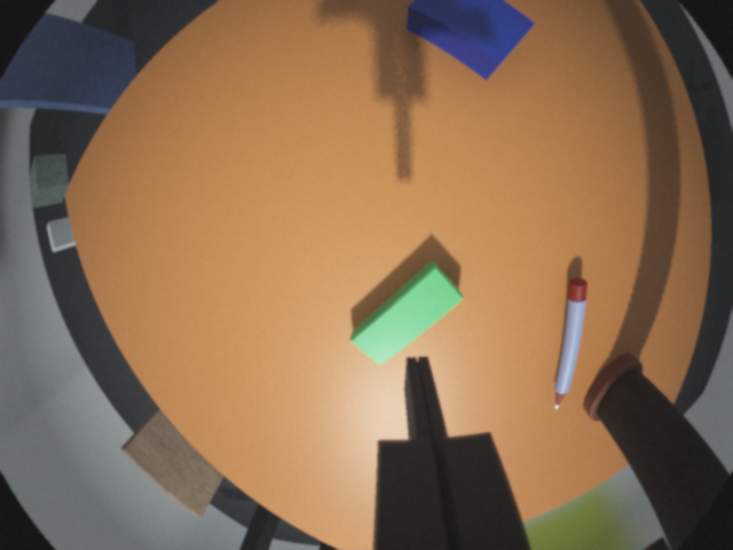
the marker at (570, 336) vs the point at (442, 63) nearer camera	the point at (442, 63)
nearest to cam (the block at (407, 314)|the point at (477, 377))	the block at (407, 314)
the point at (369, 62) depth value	0.133 metres
